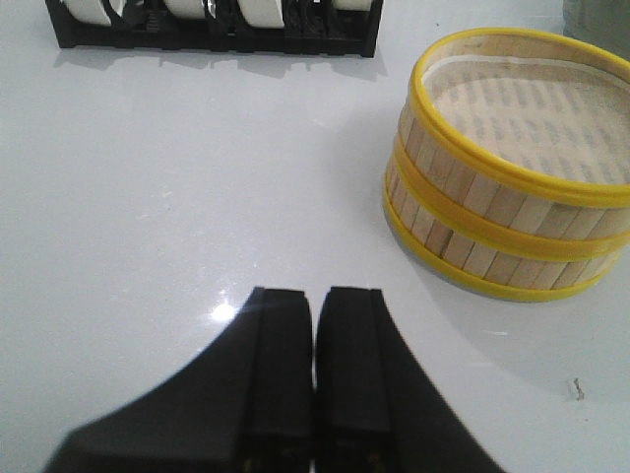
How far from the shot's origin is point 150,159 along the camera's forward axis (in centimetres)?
48.3

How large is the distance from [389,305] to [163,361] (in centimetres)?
17.5

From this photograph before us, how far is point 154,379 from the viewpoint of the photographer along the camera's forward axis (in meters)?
0.33

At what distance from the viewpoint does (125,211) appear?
433mm

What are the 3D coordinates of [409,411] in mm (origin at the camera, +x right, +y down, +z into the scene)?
(15, 31, 76)

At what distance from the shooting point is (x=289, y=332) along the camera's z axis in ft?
0.31

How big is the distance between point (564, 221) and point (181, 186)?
0.33 metres

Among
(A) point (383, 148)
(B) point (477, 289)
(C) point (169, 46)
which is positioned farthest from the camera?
(C) point (169, 46)

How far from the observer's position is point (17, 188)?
0.44 metres

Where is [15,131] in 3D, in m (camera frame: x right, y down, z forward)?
(-0.305, -0.084, 0.494)

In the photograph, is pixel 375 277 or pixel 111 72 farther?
pixel 111 72

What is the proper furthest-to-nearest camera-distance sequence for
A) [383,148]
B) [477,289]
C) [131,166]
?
[383,148] → [131,166] → [477,289]

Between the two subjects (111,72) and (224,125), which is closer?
(224,125)

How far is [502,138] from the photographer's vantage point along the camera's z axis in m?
0.40

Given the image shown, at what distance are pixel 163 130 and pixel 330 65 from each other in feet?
0.79

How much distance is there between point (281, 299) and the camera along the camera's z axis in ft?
0.35

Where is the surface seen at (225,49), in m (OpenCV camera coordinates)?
(-0.117, -0.214, 0.630)

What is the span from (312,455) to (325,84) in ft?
1.84

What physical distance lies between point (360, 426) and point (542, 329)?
362 millimetres

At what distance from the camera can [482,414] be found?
33.5cm

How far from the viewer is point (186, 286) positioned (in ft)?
1.26

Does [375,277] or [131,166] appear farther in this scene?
[131,166]

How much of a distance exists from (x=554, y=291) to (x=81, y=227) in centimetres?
39.8
